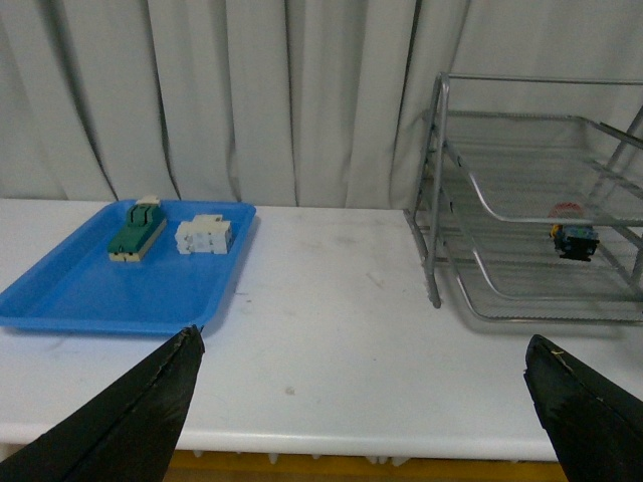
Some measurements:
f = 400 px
Range to the flat blue tray at x=99, y=291? Report lengths in cm. Reply in plain English. I'd say 53.1 centimeters.
Camera distance of the green terminal block at x=136, y=234? Report lengths in cm. Reply in plain English. It's roughly 59.9 centimeters from the lens.
Which is closer to the camera if you compare the button at x=574, y=242 and the surface at x=215, y=360? Reply in plain English. The surface at x=215, y=360, it seems.
Tell me the distance from the camera to the surface at x=238, y=357. Report lengths in cm. Reply in plain English. Somewhere near 43.5 centimeters.
The surface at x=96, y=340 and the white component at x=204, y=236: which one is nearer to the camera? Reply in plain English. The surface at x=96, y=340.
